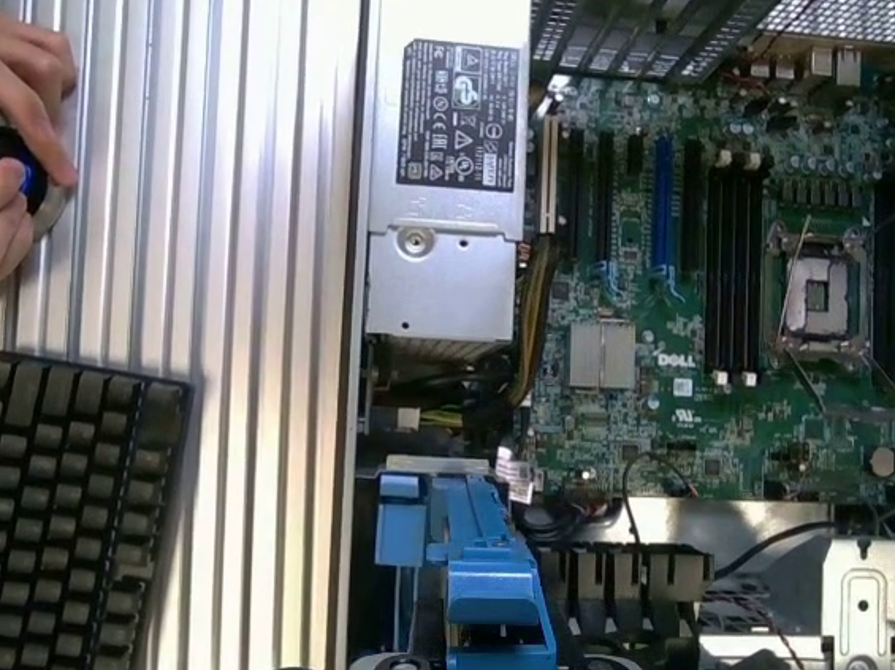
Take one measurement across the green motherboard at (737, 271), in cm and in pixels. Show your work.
True size ≈ 27.8 cm
Opposite edges: (730, 497), (743, 85)
Size in pixels = √((743 - 730)² + (497 - 85)²) = 412 px
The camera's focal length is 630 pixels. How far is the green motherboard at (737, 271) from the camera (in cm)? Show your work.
Depth = focal length · true size / size in pixels = 630 · 27.8 / 412 = 42.5 cm
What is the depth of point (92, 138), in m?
0.411
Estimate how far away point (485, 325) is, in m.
0.261
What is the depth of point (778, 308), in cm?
42.2
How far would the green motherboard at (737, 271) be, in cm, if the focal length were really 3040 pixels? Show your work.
Depth = focal length · true size / size in pixels = 3040 · 27.8 / 412 = 205.1 cm
